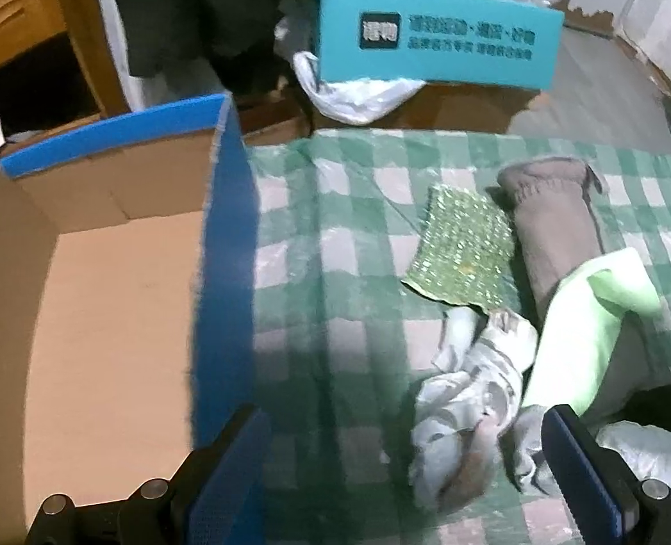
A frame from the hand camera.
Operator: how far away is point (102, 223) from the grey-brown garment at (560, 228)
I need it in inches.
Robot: Roughly 15.3 inches.
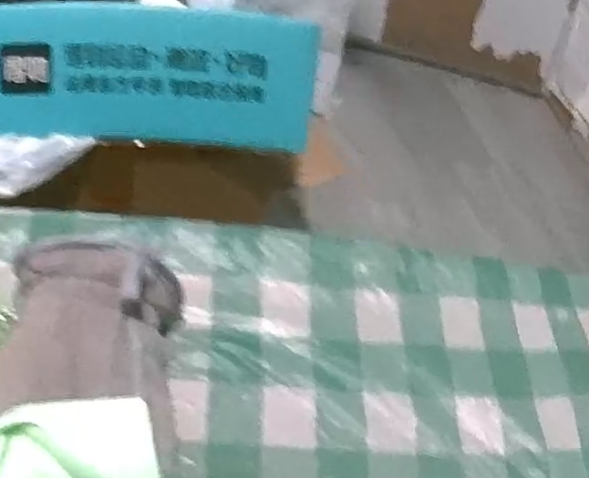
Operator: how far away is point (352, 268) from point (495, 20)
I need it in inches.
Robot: Roughly 60.7 inches.
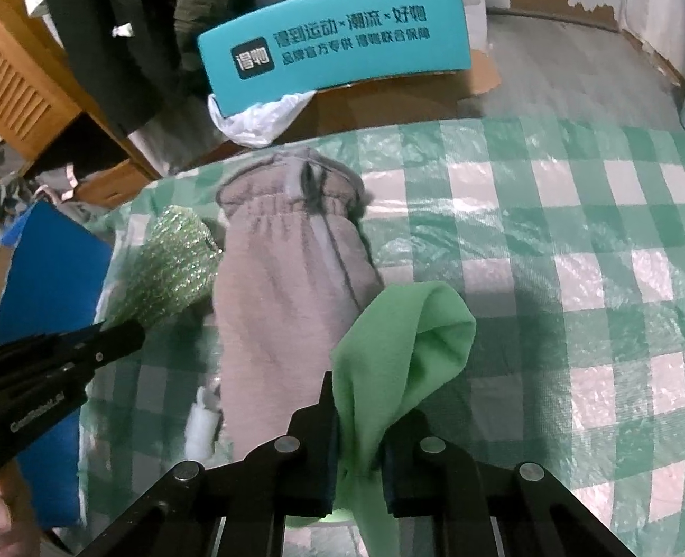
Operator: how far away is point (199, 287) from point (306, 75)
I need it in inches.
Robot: Roughly 12.8 inches.
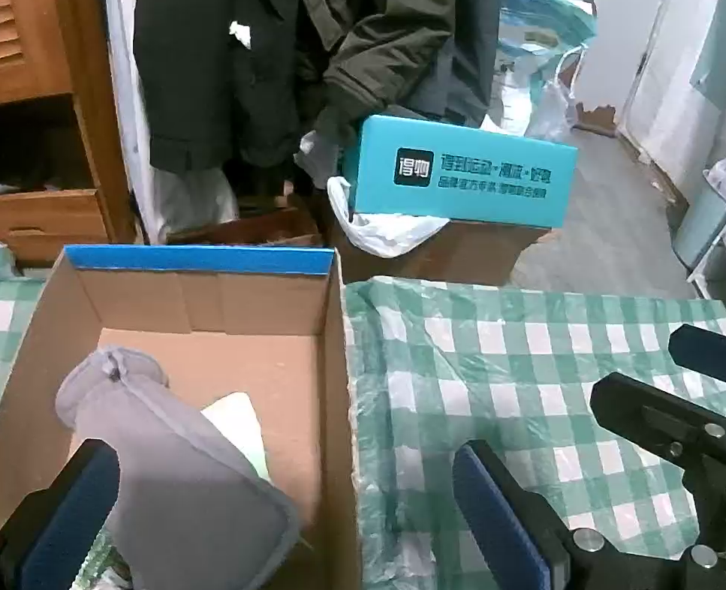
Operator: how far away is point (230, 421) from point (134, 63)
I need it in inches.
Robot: Roughly 21.0 inches.
